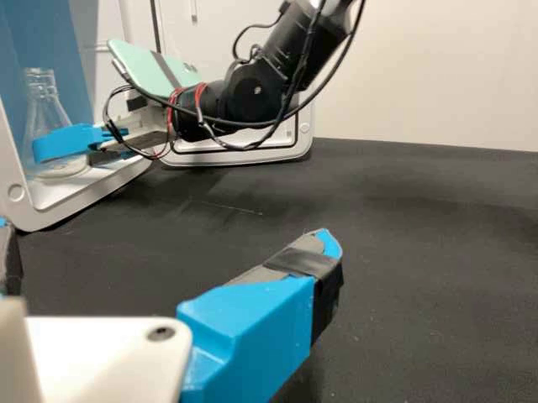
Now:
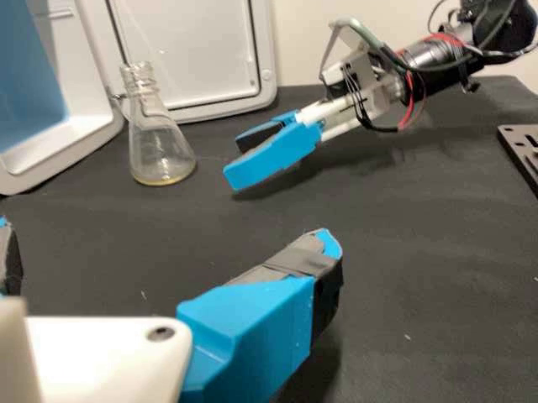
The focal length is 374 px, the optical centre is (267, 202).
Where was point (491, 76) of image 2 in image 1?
[529, 152]
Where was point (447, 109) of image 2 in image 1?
[491, 184]
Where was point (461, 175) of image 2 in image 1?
[525, 266]
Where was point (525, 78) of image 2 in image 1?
out of view
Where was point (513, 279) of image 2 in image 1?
out of view
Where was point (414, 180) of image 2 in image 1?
[474, 266]
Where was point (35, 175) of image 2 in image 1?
[59, 212]
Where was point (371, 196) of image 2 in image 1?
[428, 281]
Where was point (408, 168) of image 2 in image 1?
[463, 250]
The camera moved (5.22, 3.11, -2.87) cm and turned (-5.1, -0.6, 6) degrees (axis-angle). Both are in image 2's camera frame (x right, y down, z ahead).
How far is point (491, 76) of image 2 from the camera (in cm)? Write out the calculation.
In image 1: (529, 152)
Lens distortion: small
With the camera's turn undone = (529, 152) rotated by (5.1, 0.6, -6) degrees = (531, 89)
Shift in x = 531 - 491 = 40 px
Pixels from centre = 531 - 267 = 264 px
Depth = (focal length · move right - pixels from centre · move ahead) / shift = (374 · 5.22 - 264 · (-2.87)) / 40 = (1952.28 - (-757.68)) / 40 = 2709.96 / 40 = 67.7 cm
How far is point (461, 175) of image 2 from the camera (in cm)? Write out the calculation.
In image 1: (525, 266)
Lens distortion: too large to triangulate
Depth ≈ 39.6 cm
